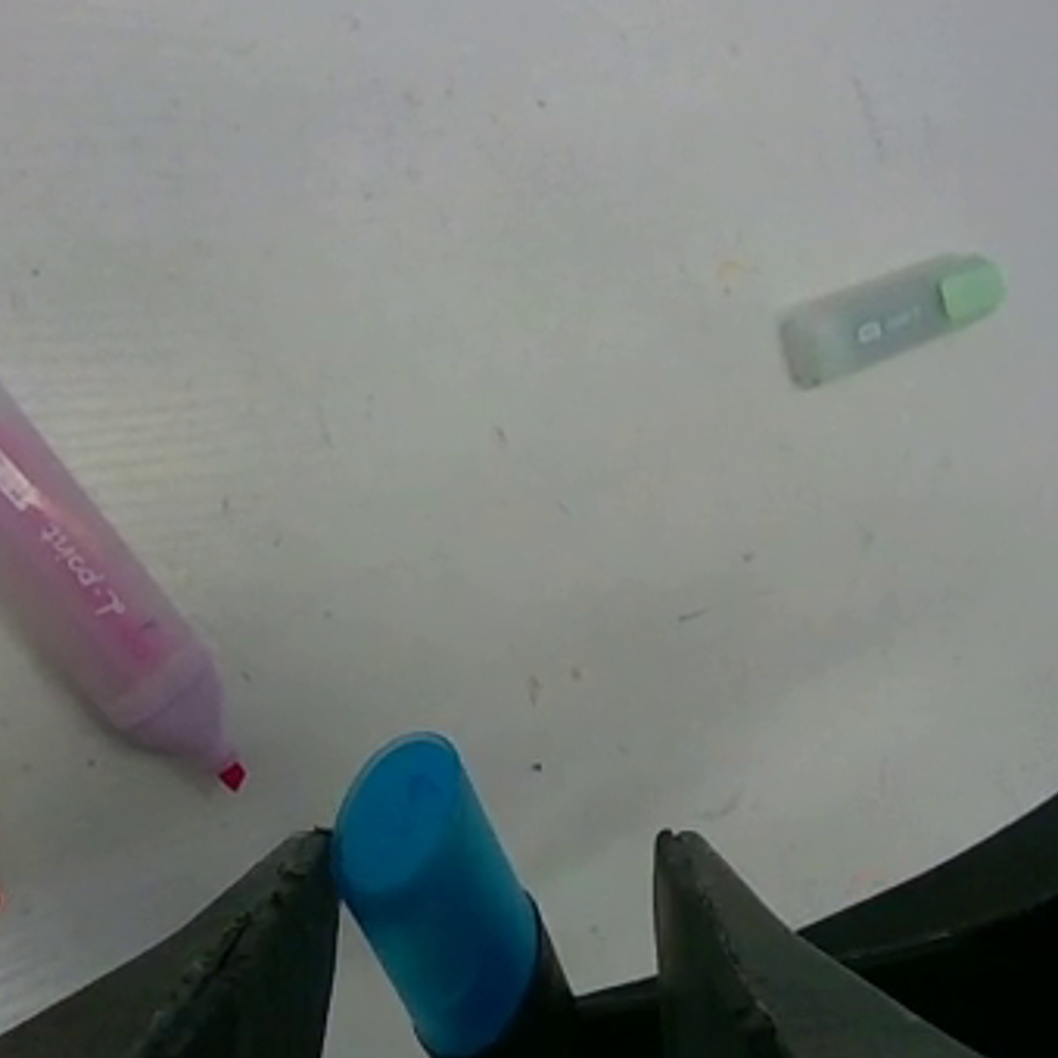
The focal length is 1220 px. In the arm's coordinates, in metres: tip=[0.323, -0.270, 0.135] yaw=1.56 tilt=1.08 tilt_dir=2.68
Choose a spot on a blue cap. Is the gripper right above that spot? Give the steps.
Blue cap: at (430, 888)
Where the gripper would land: (491, 844)
Offset right in the image ≈ -0.011 m
Offset up in the image ≈ -0.004 m
Image right, in the arm's axes = (cos(yaw), sin(yaw)) = (cos(1.56), sin(1.56)) = (0.011, 1.000)
Image up, in the arm's axes = (-sin(yaw), cos(yaw)) = (-1.000, 0.011)
Move = offset right · image right + offset up · image up = -0.011 · (0.011, 1.000) + (-0.004) · (-1.000, 0.011) = (0.004, -0.011) m
Goal = tip + move = (0.323, -0.270) + (0.004, -0.011) = (0.327, -0.281) m
Distance to move = √(0.004² + (-0.011)²) = 0.012 m
Lined up (within 0.02 m)? 0.012 < 0.02, so yes
